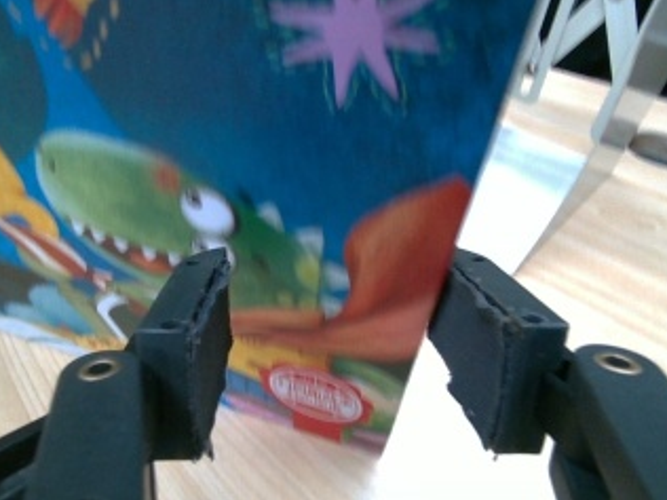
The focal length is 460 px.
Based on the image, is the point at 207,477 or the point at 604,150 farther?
the point at 604,150

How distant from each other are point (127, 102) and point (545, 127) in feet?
1.097

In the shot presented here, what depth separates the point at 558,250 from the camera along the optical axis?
0.820 feet

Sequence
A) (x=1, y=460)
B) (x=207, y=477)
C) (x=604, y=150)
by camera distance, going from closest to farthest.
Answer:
(x=1, y=460)
(x=207, y=477)
(x=604, y=150)

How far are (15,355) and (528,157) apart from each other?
0.309 m

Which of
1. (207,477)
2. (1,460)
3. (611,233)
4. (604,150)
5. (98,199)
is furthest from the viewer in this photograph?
(611,233)

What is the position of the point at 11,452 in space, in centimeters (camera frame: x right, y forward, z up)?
(-4.3, 5.7, -2.7)

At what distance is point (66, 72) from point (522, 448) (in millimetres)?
103

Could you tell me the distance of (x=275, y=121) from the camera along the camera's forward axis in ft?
0.294

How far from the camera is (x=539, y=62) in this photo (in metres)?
0.304

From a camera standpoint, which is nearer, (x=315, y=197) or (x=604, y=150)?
(x=315, y=197)

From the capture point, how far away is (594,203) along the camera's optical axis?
0.283m

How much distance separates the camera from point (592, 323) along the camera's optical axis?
0.704 ft

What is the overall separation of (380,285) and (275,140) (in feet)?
0.119

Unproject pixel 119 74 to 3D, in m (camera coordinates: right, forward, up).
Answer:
(-0.037, 0.076, 0.031)

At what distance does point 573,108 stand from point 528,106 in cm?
3.4

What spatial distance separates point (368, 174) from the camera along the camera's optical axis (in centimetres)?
8.1

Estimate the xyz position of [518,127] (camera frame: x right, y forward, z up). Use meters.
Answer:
(0.133, 0.345, 0.089)

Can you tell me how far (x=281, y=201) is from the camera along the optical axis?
0.279 feet

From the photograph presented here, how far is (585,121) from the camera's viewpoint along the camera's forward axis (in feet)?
1.174

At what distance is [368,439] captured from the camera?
0.520 feet

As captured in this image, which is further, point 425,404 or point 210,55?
point 425,404
